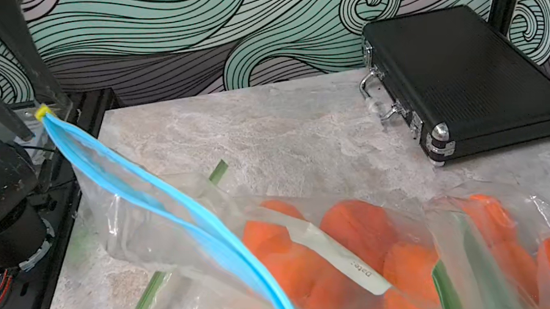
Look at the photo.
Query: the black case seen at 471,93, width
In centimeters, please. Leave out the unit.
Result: 30.2
